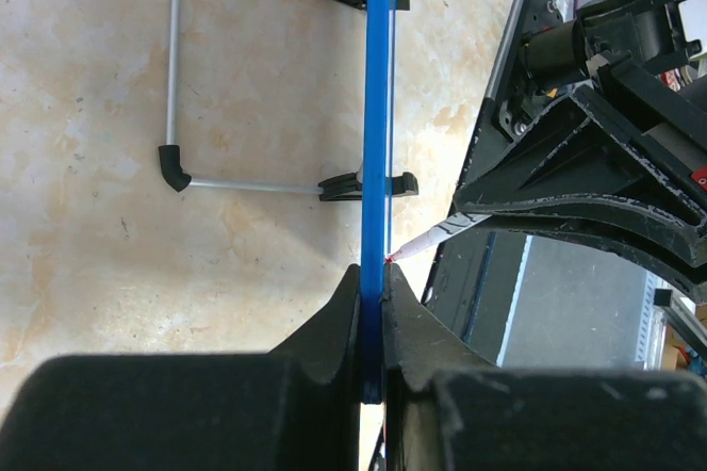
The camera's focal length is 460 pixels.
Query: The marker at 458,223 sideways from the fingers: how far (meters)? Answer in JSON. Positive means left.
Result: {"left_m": -0.046}
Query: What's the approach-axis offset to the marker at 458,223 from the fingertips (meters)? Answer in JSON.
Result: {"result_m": 0.078}
